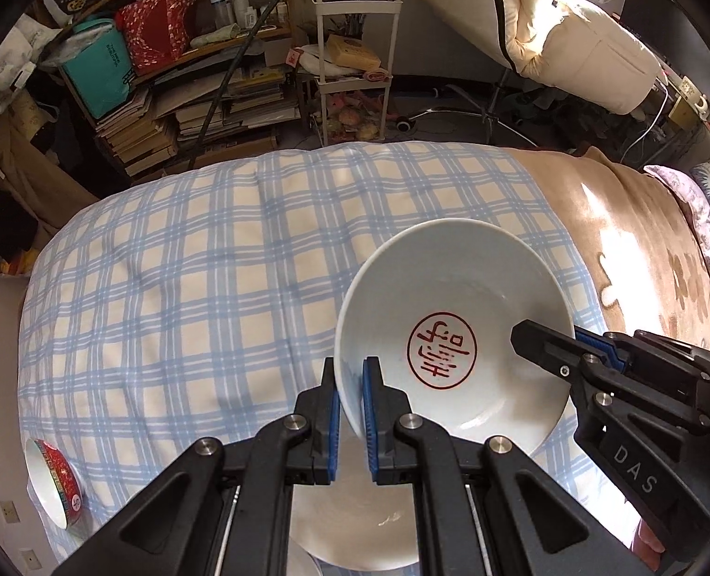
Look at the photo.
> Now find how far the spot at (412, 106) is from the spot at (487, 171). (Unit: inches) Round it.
~35 inches
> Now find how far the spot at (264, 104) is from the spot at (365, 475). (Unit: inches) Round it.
~39 inches
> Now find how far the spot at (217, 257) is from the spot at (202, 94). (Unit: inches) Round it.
~29 inches
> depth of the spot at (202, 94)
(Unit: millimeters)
Somewhere near 625 millimeters.
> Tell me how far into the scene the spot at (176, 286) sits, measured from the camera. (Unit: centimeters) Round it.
Estimated at 24 centimeters.
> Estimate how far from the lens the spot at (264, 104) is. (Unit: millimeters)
The spot at (264, 104) sits about 773 millimeters away.
